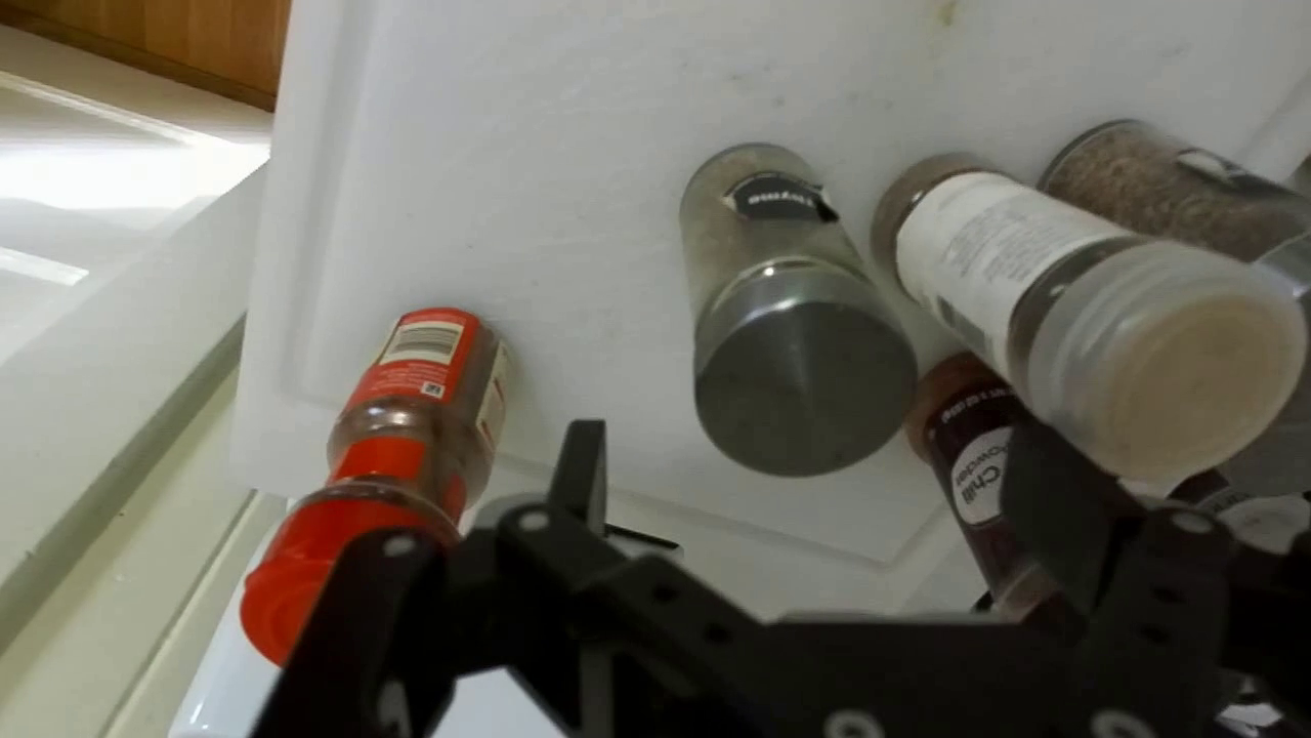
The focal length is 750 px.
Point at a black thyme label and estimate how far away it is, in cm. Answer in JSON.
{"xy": [778, 197], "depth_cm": 18.1}
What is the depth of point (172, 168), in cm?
92.1
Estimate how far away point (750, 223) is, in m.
0.174
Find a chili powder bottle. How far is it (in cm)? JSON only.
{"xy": [967, 461], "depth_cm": 23.1}
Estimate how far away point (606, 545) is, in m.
0.109
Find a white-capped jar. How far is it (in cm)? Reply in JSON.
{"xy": [1169, 360], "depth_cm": 13.8}
